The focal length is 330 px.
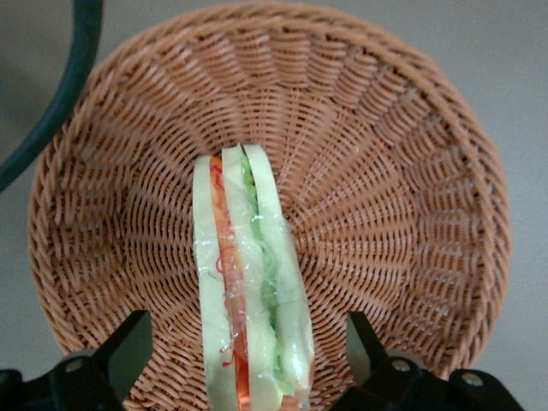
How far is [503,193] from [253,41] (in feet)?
0.548

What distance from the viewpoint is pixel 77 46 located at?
0.237 m

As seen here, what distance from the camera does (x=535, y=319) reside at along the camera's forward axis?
10.22 inches

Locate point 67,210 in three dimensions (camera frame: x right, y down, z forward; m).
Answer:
(-0.135, 0.000, 0.213)

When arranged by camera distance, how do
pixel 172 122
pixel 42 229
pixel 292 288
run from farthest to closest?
pixel 172 122 → pixel 42 229 → pixel 292 288

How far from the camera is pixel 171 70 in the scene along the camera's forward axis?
0.199 meters

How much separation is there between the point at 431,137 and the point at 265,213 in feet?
0.360

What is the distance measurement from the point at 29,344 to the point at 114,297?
10.7cm

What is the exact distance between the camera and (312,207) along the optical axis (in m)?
0.234

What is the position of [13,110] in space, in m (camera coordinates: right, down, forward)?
(-0.196, -0.075, 0.247)

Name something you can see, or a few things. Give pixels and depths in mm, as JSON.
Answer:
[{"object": "basket", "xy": [411, 171], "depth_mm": 224}, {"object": "sandwich", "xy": [249, 295], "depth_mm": 158}]

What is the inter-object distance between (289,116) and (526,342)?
257 mm

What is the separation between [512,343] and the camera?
0.864 feet

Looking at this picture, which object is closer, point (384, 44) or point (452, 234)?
point (384, 44)

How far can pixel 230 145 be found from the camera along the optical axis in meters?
0.228

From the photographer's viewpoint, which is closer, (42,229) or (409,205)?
(42,229)

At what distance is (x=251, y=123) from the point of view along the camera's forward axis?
22.7 centimetres

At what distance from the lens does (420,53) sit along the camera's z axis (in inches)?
6.99
